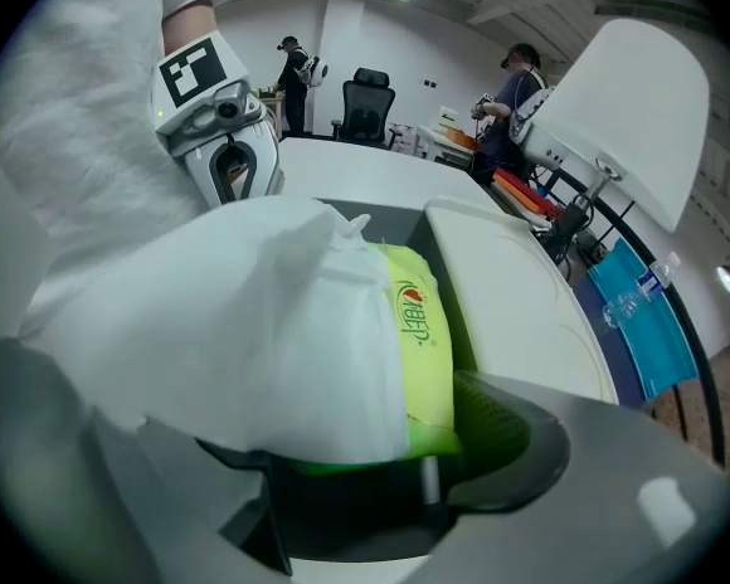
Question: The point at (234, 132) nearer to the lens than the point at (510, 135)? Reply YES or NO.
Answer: YES

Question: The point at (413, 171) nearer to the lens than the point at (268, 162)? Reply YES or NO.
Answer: NO

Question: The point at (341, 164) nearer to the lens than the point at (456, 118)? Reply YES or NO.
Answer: YES

